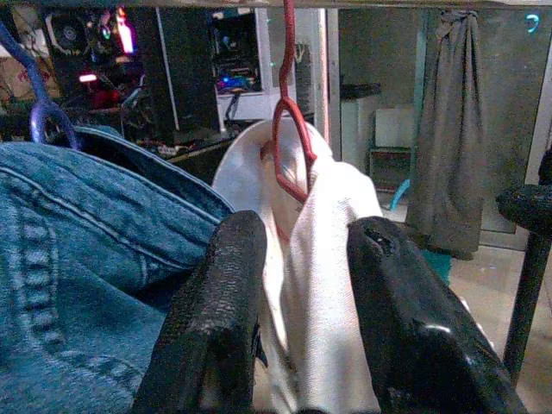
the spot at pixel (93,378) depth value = 125 mm
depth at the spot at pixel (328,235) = 135 mm
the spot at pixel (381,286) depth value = 70 mm
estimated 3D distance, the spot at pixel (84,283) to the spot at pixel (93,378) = 34 mm
